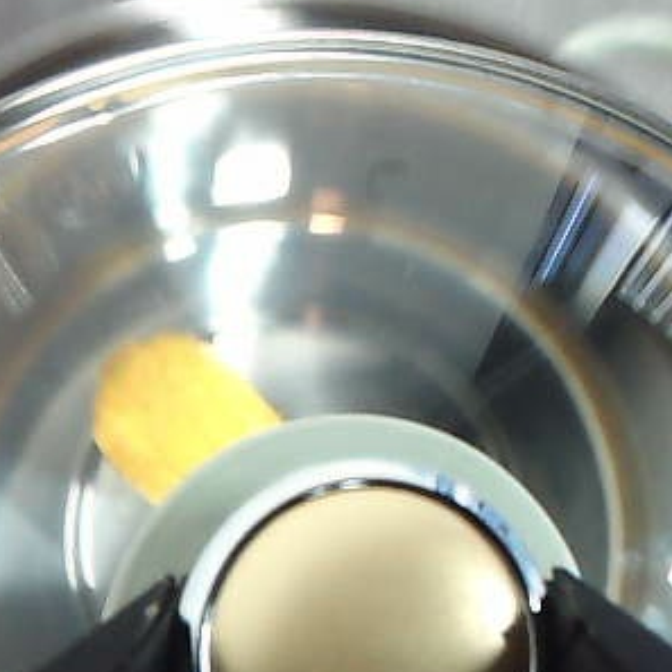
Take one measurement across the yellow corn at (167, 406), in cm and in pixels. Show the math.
True size ≈ 4.1 cm
Edge pixels: (100, 450), (229, 367)
Size in the image = sqrt((229 - 100)^2 + (450 - 367)^2) = 153 px
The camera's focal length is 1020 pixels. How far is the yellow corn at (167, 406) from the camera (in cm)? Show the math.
Distance from the camera = focal length * true size / size in the image = 1020 * 4.1 / 153 = 27.3 cm
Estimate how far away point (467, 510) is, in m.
0.118
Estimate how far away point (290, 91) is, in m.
0.204
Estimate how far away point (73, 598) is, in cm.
29.7
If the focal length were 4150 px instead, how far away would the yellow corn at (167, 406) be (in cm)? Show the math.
Distance from the camera = focal length * true size / size in the image = 4150 * 4.1 / 153 = 111.2 cm
